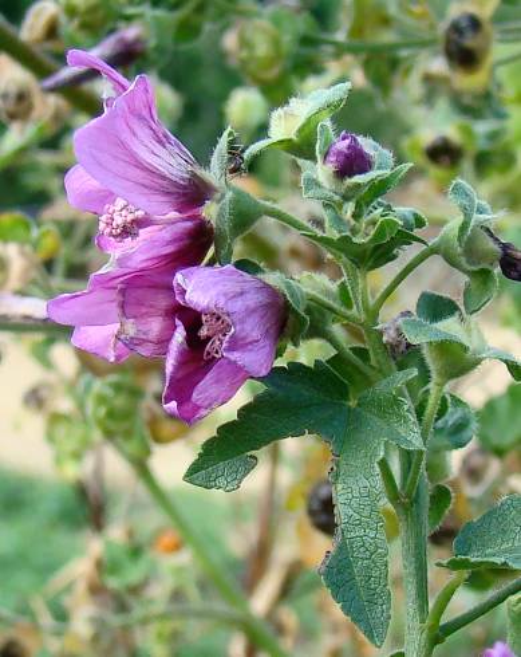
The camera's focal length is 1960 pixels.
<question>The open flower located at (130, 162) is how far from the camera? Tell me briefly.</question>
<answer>Looking through the camera, the open flower located at (130, 162) is about 40.8 cm away.</answer>
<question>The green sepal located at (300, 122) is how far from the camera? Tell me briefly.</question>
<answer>Looking through the camera, the green sepal located at (300, 122) is about 41.5 cm away.</answer>
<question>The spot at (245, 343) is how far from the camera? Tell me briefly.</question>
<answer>Looking through the camera, the spot at (245, 343) is about 39.7 cm away.</answer>
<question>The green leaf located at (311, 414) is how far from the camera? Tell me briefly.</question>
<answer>Looking through the camera, the green leaf located at (311, 414) is about 40.8 cm away.</answer>
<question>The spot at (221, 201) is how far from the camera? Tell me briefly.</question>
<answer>Looking through the camera, the spot at (221, 201) is about 41.0 cm away.</answer>
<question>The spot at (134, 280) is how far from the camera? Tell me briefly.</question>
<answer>Looking through the camera, the spot at (134, 280) is about 40.4 cm away.</answer>
